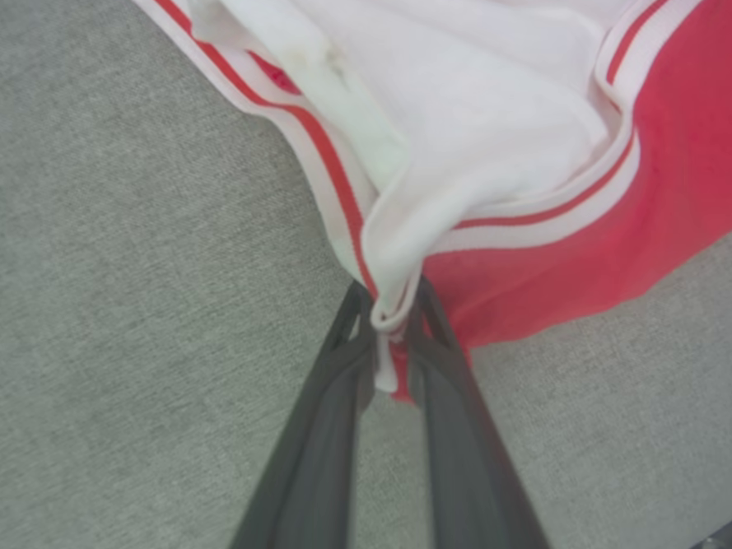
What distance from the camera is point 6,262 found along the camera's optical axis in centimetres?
13.2

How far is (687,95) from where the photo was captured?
127 millimetres

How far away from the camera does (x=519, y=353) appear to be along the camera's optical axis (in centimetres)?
13.9

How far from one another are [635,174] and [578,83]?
38mm

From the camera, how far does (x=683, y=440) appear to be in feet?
0.500

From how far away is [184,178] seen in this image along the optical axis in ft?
0.426

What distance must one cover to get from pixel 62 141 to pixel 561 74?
0.159 metres

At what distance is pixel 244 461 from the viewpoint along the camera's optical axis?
13.9 cm

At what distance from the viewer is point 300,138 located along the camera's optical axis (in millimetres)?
125

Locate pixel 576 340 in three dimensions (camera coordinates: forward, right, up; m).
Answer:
(0.139, 0.076, -0.024)

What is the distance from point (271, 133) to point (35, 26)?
0.082 metres

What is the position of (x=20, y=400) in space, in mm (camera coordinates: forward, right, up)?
(136, -109, -40)

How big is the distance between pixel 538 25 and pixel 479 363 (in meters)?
0.115

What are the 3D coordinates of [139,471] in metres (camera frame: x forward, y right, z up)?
(0.138, -0.073, -0.064)

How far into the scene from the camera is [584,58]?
0.404 feet

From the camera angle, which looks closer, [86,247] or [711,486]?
[86,247]

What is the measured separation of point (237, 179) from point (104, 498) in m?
0.114

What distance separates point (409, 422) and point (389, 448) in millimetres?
11

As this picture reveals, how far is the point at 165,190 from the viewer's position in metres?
0.130

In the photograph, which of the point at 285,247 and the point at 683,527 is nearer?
the point at 285,247

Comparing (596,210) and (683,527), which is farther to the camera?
(683,527)
